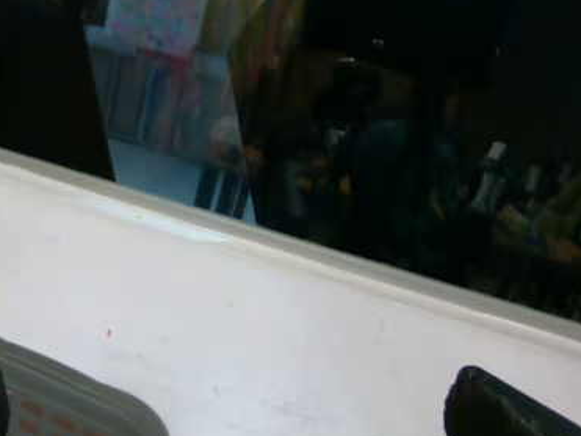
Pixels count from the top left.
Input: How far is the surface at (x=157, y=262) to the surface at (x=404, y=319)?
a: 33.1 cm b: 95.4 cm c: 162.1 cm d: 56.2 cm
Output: a
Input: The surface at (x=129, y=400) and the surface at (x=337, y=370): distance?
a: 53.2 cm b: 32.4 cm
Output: b
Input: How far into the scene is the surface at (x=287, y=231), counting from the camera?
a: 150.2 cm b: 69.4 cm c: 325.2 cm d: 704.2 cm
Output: b
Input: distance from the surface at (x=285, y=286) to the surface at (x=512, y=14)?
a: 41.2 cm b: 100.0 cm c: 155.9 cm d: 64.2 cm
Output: a
